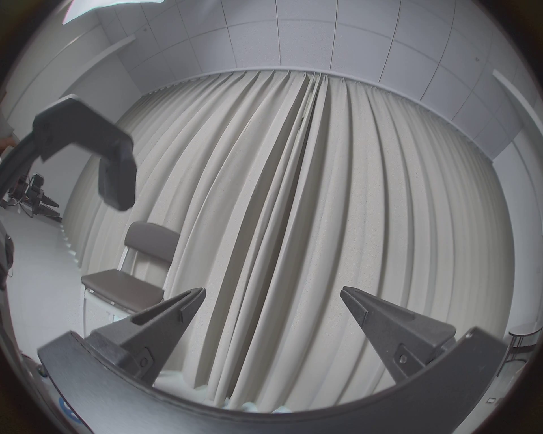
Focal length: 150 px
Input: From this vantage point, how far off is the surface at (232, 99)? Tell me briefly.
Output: Approximately 1.139 m.
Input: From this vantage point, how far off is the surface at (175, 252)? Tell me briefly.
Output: Approximately 0.745 m.
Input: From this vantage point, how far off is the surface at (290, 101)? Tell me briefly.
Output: Approximately 0.970 m.
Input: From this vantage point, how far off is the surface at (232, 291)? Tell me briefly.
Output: Approximately 0.603 m.
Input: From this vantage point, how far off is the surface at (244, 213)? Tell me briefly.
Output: Approximately 0.670 m.
